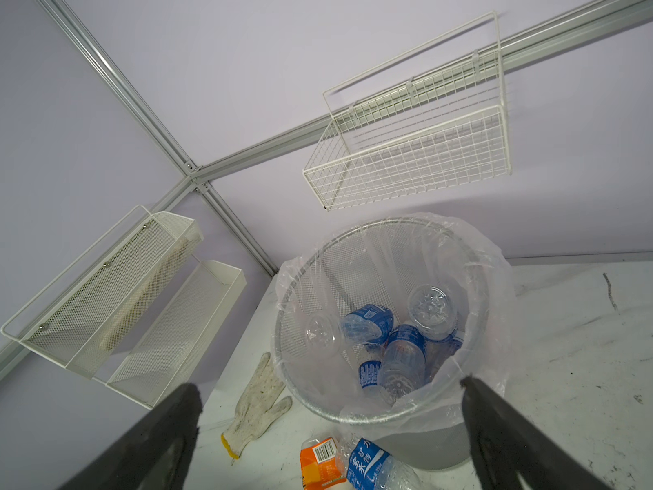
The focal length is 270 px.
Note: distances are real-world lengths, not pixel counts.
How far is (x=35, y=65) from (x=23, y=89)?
0.176ft

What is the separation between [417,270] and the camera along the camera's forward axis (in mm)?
434

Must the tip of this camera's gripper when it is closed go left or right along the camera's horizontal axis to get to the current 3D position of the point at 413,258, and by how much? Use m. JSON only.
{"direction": "right", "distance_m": 0.135}

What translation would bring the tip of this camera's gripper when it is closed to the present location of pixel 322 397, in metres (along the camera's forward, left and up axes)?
(0.191, 0.003, -0.098)

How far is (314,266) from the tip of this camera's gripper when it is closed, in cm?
34.2

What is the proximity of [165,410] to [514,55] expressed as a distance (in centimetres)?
49.2

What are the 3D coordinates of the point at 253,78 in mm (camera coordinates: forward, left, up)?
(522, 142, 301)

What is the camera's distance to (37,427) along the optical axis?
20.21 inches

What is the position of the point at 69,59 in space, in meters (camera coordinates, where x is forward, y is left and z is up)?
(0.578, 0.552, 0.372)

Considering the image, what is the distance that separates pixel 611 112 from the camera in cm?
37.7

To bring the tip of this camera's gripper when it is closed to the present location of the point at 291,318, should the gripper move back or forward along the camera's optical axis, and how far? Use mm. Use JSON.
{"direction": "forward", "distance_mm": 293}

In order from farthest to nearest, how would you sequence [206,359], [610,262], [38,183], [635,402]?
1. [206,359]
2. [38,183]
3. [610,262]
4. [635,402]

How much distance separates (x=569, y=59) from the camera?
0.354m

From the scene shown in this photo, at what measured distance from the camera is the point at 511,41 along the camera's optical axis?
1.147 feet

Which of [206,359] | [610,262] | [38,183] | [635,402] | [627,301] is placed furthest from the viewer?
[206,359]

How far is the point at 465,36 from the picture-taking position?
1.205 ft

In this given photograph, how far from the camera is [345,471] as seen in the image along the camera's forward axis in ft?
1.454

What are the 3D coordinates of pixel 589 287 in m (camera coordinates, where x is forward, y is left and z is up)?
(0.482, -0.461, -0.069)

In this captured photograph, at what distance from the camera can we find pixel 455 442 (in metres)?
0.353

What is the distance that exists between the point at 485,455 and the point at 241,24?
1.932ft

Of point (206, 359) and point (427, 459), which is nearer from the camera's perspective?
point (427, 459)

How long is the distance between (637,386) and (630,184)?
28.0 centimetres

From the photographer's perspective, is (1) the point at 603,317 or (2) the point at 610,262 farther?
(2) the point at 610,262

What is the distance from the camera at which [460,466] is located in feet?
1.348

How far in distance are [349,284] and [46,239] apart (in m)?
0.599

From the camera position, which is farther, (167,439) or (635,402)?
(635,402)

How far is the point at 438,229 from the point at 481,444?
0.968 feet
